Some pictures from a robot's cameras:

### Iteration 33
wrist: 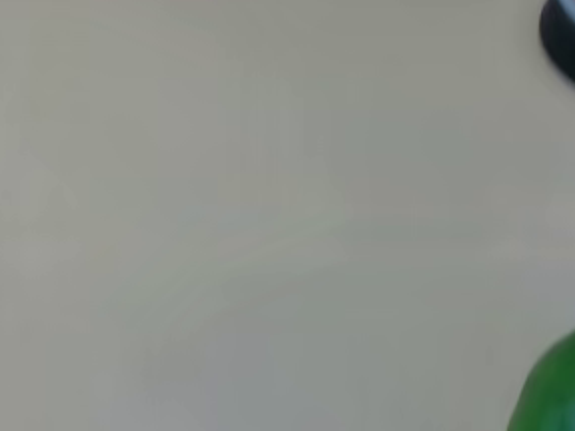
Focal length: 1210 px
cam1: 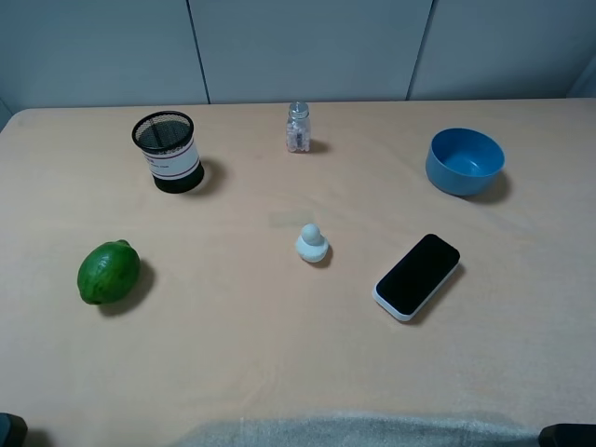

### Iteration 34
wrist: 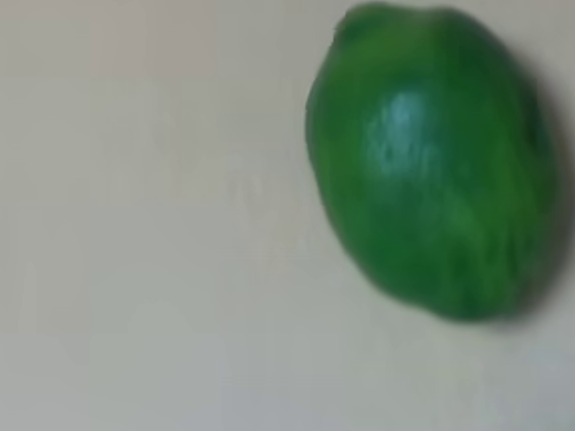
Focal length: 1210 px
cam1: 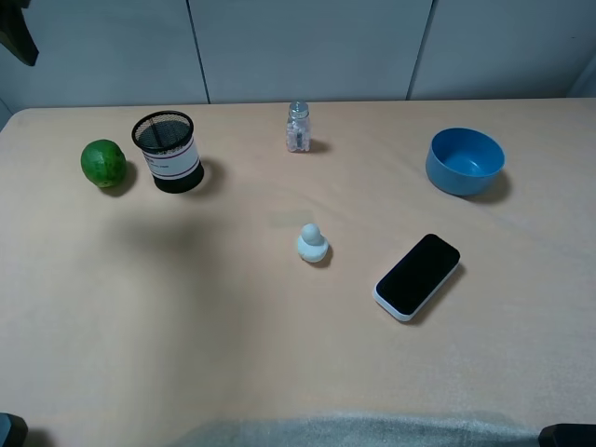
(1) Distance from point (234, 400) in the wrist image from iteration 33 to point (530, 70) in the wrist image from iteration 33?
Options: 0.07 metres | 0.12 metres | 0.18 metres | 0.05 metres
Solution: 0.18 metres
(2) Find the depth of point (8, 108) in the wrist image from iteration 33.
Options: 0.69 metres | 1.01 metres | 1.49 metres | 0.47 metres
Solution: 0.47 metres
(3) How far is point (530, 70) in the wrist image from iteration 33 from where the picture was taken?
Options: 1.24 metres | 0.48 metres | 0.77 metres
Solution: 0.48 metres
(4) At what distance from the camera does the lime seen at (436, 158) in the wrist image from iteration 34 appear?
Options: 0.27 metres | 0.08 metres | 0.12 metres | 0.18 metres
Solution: 0.27 metres
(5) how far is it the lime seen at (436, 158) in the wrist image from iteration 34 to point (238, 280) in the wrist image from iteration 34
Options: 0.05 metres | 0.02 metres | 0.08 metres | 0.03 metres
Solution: 0.08 metres
